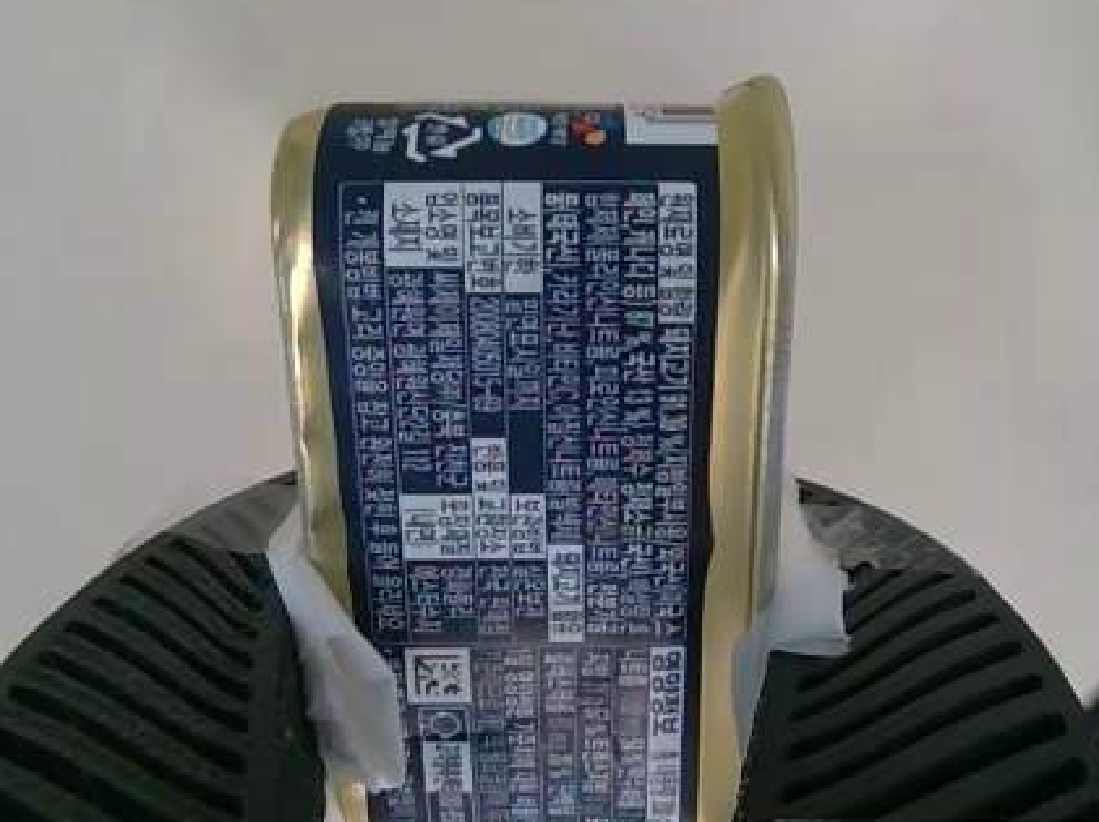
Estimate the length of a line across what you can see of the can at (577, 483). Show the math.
True span ≈ 4.6 cm
Endpoints: (300, 501), (782, 470)
Span in the image = √((782 − 300)² + (501 − 470)²) = 483 px
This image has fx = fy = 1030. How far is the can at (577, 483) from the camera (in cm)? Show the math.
Depth = focal length × true span ÷ span in the image = 1030 × 4.6 ÷ 483 = 9.8 cm
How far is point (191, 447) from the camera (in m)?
0.196
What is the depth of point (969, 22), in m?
0.219
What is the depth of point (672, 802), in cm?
11.1
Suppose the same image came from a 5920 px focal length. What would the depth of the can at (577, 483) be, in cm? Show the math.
Depth = focal length × true span ÷ span in the image = 5920 × 4.6 ÷ 483 = 56.4 cm
